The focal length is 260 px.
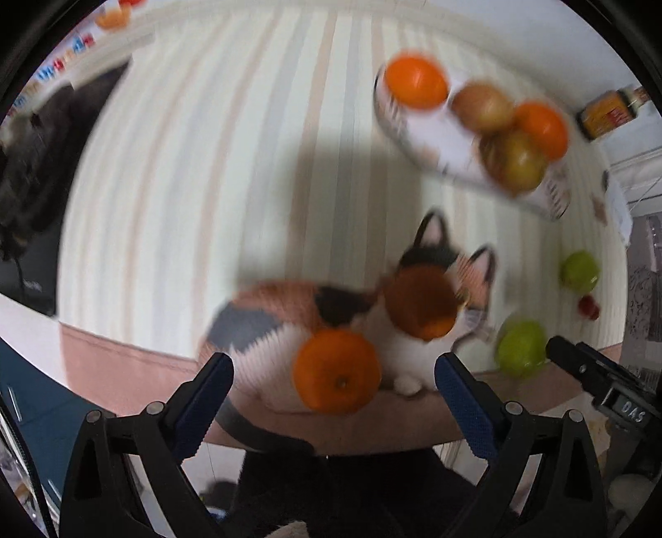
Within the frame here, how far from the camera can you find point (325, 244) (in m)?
0.20

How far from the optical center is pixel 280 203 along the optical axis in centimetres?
19.7

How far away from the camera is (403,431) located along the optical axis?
201 millimetres

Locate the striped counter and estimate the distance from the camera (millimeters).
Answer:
[207,166], 191 millimeters

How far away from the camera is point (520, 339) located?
180mm

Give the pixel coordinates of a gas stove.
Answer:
[37, 174]

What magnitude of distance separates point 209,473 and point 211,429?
0.99 metres

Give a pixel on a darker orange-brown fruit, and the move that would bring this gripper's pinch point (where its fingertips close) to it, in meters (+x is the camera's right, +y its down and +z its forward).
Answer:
[422,302], offset (0.059, -0.021, 0.028)

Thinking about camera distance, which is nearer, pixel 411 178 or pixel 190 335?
pixel 190 335

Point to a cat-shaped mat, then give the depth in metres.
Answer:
(352, 323), 0.199 metres

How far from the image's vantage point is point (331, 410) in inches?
6.03

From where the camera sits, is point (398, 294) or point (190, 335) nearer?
point (398, 294)

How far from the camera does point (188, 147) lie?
189 mm

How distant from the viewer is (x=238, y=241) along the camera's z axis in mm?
193

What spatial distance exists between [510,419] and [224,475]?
1.17m

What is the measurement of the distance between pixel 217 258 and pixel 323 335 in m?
0.11

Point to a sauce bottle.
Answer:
(612, 112)

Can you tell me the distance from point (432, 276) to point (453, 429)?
0.17 m

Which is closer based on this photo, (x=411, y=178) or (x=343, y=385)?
(x=343, y=385)

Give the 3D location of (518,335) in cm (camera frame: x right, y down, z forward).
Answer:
(17.2, 5.0, 18.5)

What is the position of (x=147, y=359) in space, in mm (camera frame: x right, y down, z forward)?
(-170, 72, 180)

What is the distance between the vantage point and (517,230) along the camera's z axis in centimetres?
21.9

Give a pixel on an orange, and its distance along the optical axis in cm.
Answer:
(337, 373), 15.1 cm
